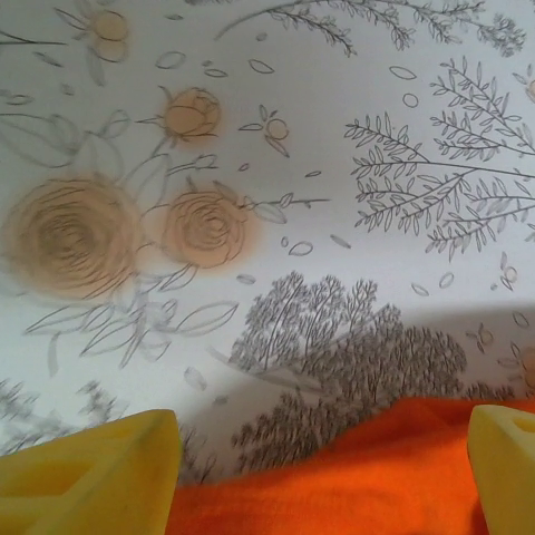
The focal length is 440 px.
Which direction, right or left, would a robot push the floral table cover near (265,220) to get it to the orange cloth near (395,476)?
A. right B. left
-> A.
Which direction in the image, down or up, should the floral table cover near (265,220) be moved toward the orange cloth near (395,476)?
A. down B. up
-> A.
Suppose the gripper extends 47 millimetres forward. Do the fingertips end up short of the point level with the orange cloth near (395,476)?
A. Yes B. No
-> B.
